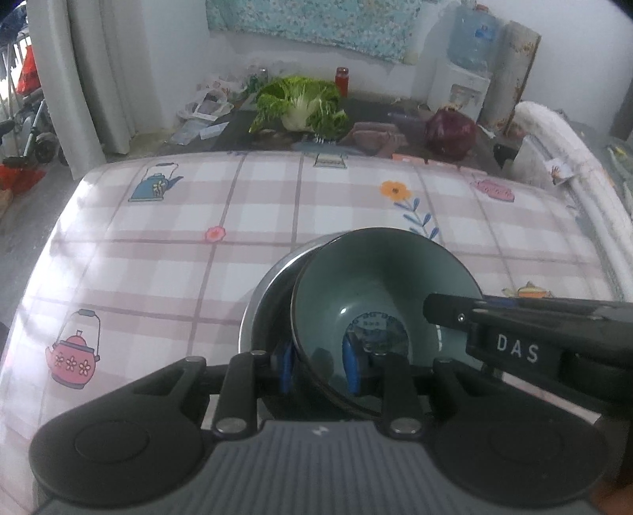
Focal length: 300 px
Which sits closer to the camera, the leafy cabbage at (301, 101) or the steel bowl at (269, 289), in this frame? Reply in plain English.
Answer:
Of the leafy cabbage at (301, 101) and the steel bowl at (269, 289), nearest the camera position is the steel bowl.
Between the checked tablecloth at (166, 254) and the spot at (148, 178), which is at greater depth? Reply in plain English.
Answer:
Of the checked tablecloth at (166, 254) and the spot at (148, 178), the one farther from the camera is the spot at (148, 178).
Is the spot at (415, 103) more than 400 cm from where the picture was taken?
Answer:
no
